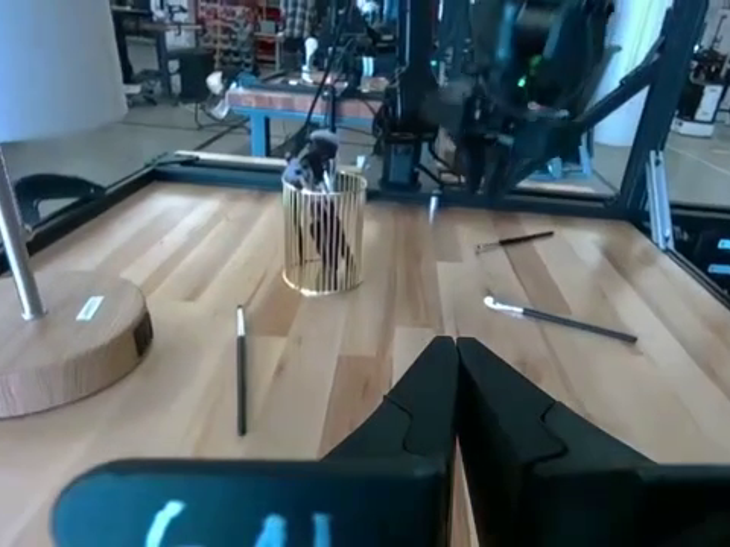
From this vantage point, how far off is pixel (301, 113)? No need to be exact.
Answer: Roughly 167 centimeters from the viewpoint.
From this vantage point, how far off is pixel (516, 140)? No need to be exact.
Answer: Roughly 47 centimeters from the viewpoint.
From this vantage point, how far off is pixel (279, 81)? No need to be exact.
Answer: Roughly 191 centimeters from the viewpoint.
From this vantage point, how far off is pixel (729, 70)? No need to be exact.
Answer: Roughly 405 centimeters from the viewpoint.
